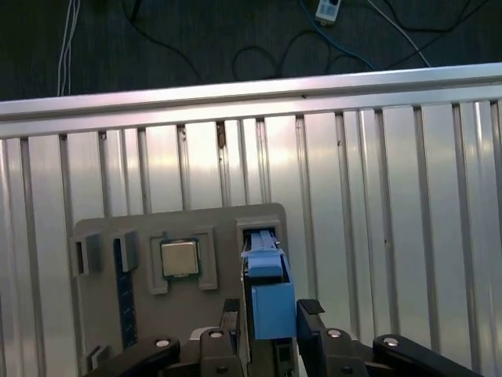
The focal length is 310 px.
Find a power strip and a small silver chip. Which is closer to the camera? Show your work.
Power strip: pixel (326, 13), depth ≈ 114.1 cm
Small silver chip: pixel (180, 255), depth ≈ 29.1 cm
Comparison: 29.1 < 114.1
Closer: small silver chip
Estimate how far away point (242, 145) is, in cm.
31.4
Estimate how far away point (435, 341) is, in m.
0.31
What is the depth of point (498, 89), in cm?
31.2
